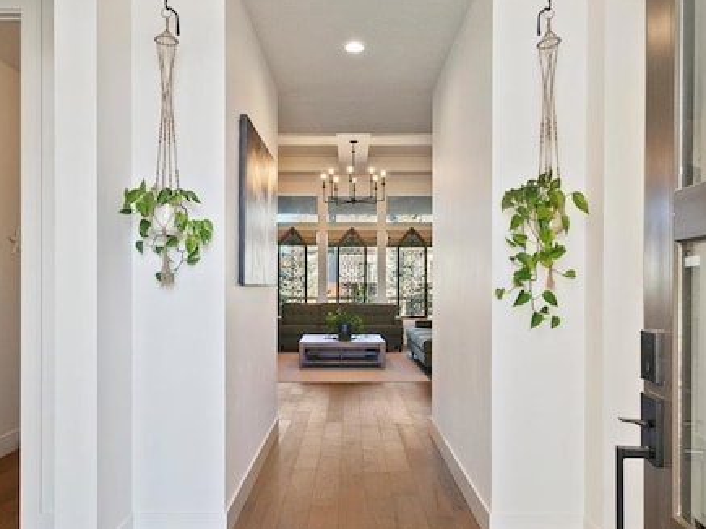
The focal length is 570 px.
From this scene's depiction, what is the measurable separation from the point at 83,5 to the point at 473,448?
2.79m

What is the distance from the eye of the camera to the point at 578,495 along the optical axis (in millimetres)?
2639

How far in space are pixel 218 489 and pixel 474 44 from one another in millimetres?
2654

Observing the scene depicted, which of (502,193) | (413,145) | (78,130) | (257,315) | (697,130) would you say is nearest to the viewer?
(697,130)

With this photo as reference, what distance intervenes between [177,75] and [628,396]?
2.54m

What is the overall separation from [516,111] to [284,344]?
8217 mm

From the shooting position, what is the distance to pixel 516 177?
274cm

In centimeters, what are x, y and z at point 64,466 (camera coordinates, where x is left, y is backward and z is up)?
(116, -226, -81)

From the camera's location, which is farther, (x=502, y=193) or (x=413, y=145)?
(x=413, y=145)

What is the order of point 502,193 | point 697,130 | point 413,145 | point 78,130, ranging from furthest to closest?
point 413,145
point 502,193
point 78,130
point 697,130

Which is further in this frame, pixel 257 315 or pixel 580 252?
pixel 257 315

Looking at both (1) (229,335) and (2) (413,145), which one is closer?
(1) (229,335)

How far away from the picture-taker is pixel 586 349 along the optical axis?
105 inches

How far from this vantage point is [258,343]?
3753 mm

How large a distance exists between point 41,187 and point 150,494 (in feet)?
5.19

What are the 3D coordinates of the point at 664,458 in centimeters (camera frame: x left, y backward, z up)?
(-55, -101, -35)

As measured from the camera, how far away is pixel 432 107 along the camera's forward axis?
5.02m

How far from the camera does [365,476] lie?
357cm

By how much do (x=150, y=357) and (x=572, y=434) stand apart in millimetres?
2021

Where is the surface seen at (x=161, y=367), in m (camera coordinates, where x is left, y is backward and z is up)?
(0.91, -2.69, -0.49)

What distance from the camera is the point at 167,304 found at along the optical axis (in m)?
2.70

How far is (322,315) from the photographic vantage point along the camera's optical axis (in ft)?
35.1

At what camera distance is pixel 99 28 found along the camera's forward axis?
2378mm
